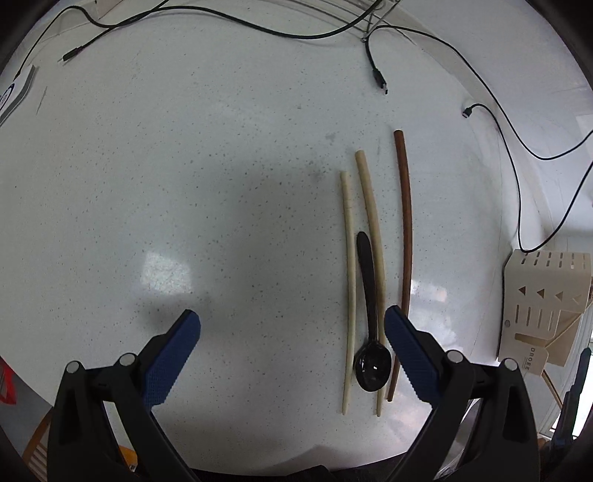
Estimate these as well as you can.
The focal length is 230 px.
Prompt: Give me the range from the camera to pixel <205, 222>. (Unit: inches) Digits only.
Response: 5.2

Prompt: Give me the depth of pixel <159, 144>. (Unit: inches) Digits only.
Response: 4.7

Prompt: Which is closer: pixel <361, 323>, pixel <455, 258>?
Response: pixel <361, 323>

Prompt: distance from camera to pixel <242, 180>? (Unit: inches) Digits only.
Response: 5.4

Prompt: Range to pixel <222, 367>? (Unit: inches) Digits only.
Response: 5.4

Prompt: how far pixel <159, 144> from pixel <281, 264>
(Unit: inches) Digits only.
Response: 4.6

